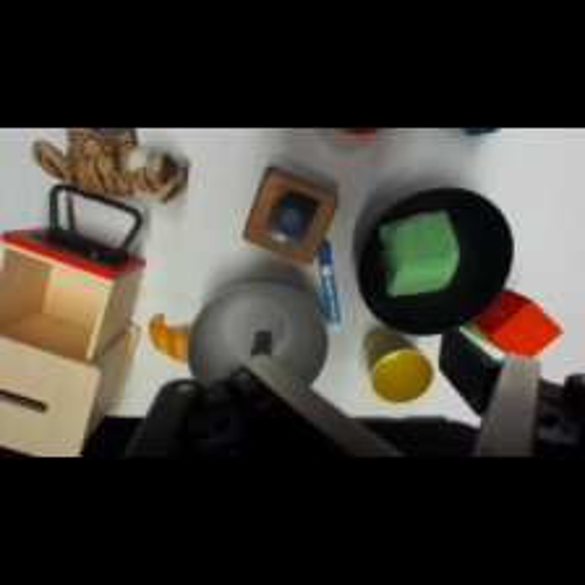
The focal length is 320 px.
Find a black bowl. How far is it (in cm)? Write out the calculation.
Position in the image: (487, 241)
Opposite edges: (387, 213), (483, 309)
Apparent size = sqrt((483 - 387)**2 + (309 - 213)**2) = 136 px
Physical size ~ 16.5 cm
Distance = focal length * physical size / apparent size = 320 * 16.5 / 136 = 38.8 cm
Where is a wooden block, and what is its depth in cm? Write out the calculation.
Position in the image: (278, 181)
Opposite edges: (276, 252), (305, 182)
Apparent size = sqrt((305 - 276)**2 + (252 - 182)**2) = 76 px
Physical size ~ 8.5 cm
Distance = focal length * physical size / apparent size = 320 * 8.5 / 76 = 35.8 cm
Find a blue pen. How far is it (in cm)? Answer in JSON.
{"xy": [325, 259], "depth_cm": 40.6}
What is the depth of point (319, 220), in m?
0.365
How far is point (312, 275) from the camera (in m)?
0.427
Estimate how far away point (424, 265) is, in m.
0.372
